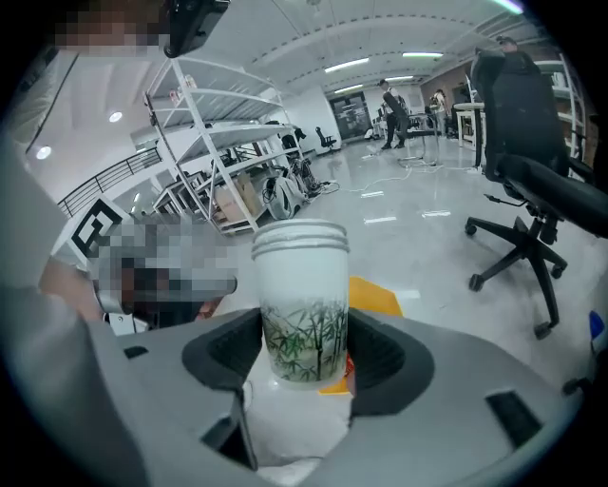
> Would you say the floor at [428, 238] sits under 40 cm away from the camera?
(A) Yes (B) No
(B) No
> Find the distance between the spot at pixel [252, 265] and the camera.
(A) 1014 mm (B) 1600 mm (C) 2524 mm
(A) 1014 mm
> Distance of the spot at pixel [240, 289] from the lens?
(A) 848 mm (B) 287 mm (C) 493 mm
(A) 848 mm
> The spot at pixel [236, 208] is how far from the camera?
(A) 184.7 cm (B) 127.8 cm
(B) 127.8 cm
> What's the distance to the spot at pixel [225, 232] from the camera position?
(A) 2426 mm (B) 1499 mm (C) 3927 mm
(B) 1499 mm
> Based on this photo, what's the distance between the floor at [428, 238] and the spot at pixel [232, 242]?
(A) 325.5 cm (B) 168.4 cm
(B) 168.4 cm
